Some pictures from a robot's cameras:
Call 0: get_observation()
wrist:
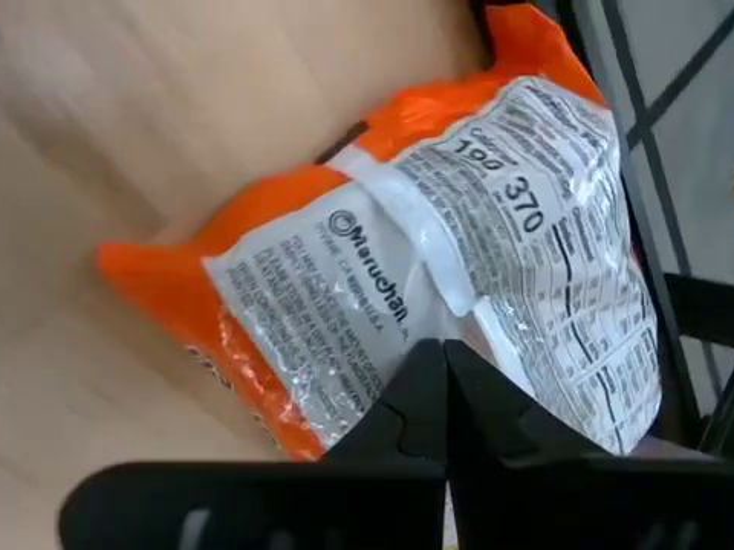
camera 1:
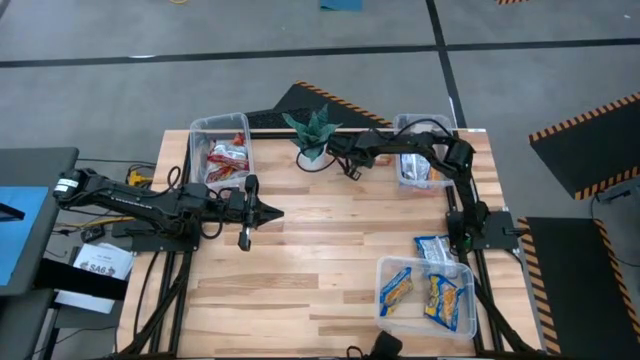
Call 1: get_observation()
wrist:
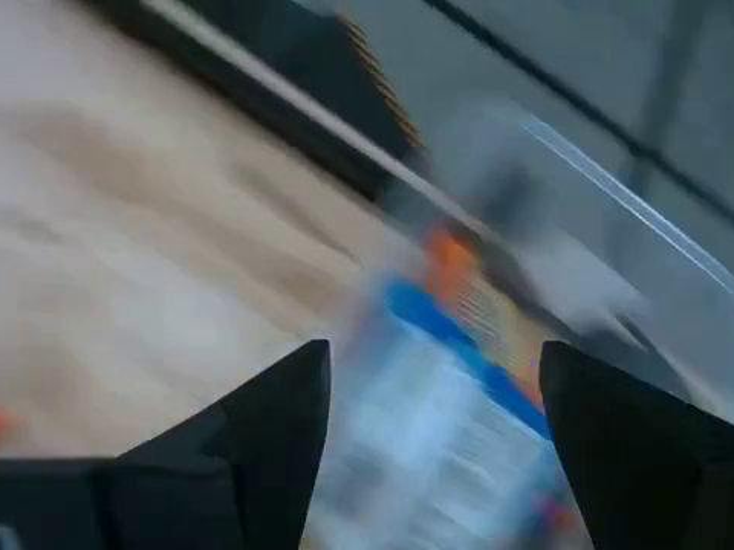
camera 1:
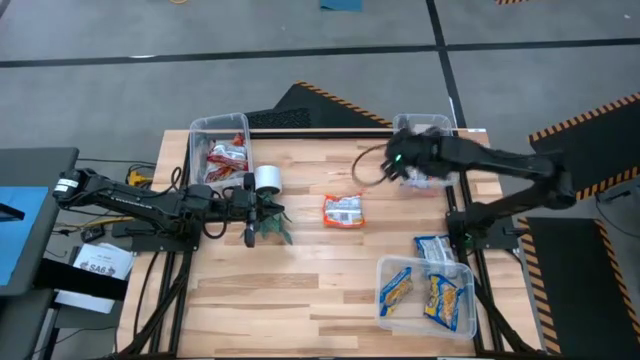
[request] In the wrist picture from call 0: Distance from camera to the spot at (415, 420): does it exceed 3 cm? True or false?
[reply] True.
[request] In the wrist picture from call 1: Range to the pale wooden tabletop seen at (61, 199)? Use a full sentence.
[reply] The pale wooden tabletop seen at (61, 199) is at a depth of 28.1 cm.
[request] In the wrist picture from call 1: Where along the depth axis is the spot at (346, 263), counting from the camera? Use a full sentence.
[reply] Looking through the camera, the spot at (346, 263) is about 31.4 cm away.
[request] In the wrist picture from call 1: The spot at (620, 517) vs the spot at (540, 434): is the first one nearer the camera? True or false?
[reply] True.
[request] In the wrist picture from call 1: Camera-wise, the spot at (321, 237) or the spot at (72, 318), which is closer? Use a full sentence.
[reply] For the spot at (321, 237) versus the spot at (72, 318), closer to the camera is the spot at (72, 318).
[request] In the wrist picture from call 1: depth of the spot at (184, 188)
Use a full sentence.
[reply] From where the picture was taken, the spot at (184, 188) is about 30.4 cm away.
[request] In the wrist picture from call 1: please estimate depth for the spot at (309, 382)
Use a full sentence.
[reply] The picture puts the spot at (309, 382) at a depth of 8.7 cm.
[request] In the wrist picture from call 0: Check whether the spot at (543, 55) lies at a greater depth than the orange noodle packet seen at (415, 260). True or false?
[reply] True.
